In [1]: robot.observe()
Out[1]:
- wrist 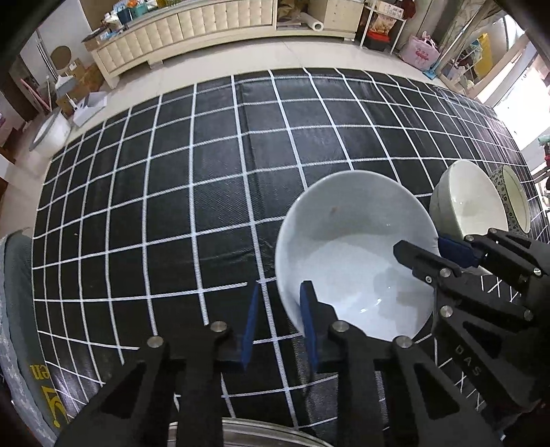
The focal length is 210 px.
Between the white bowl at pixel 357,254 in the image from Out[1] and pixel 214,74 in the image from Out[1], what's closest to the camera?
The white bowl at pixel 357,254 in the image from Out[1] is closer.
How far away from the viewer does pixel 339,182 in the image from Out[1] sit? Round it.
It's 13 cm away.
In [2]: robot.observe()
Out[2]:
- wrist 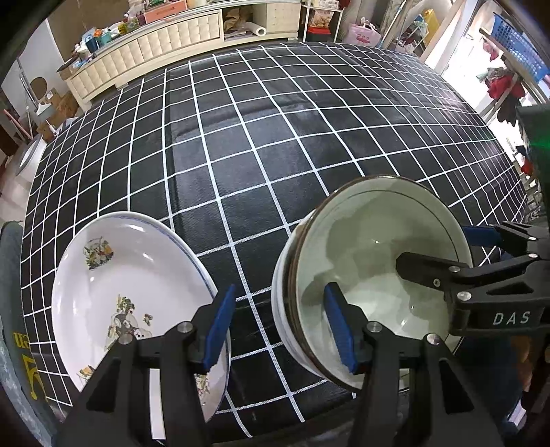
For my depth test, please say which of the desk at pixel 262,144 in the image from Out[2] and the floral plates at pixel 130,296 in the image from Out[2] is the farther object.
the desk
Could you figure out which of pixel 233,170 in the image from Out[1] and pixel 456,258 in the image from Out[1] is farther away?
pixel 233,170 in the image from Out[1]
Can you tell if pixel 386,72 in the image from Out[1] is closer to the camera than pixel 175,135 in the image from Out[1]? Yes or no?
No
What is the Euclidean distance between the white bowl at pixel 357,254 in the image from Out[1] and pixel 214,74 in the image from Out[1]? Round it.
Straight line: 110 cm.
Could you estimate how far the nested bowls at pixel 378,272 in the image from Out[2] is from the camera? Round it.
Estimated at 13 cm.
